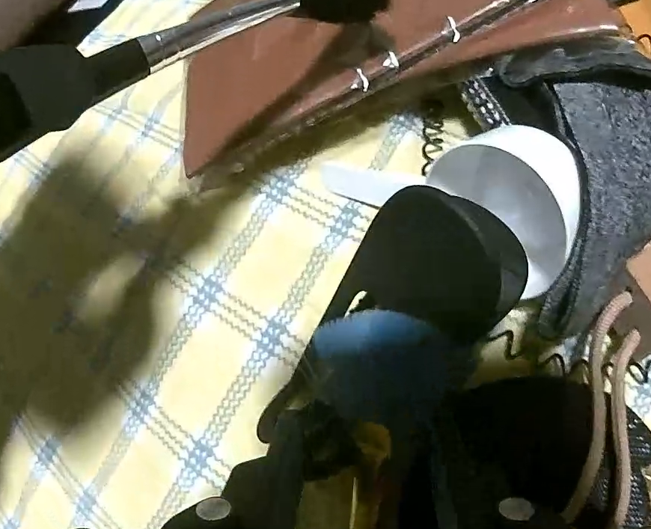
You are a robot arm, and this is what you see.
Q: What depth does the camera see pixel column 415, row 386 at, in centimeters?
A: Maybe 10.4 cm.
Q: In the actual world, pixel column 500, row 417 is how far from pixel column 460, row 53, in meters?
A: roughly 0.108 m
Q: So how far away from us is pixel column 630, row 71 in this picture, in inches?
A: 4.3 in, roughly.
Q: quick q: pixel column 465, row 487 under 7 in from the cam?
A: Yes
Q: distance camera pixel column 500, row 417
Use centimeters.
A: 11.1 cm, roughly.
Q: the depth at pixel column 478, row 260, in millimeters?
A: 96 mm, roughly.
